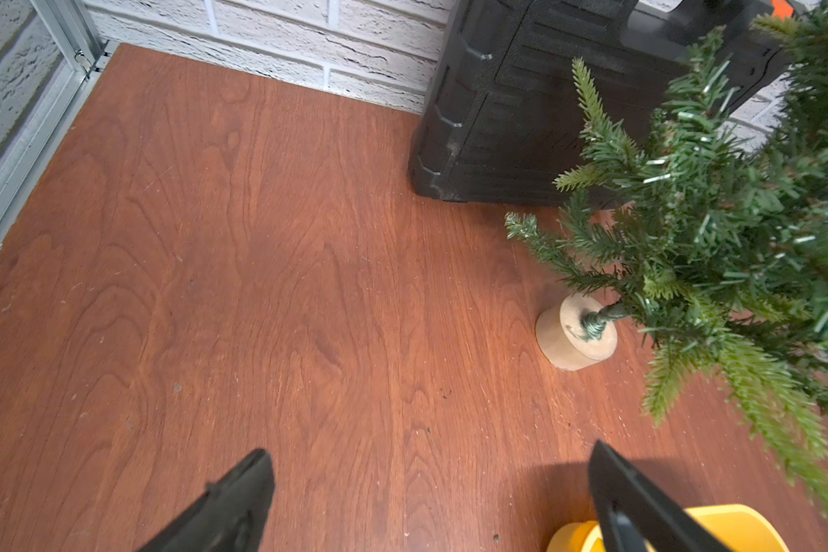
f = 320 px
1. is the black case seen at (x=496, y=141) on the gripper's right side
yes
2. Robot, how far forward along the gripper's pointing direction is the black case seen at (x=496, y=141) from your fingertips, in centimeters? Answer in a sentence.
The gripper's remaining advance to be level with the black case seen at (x=496, y=141) is 31.0 cm.
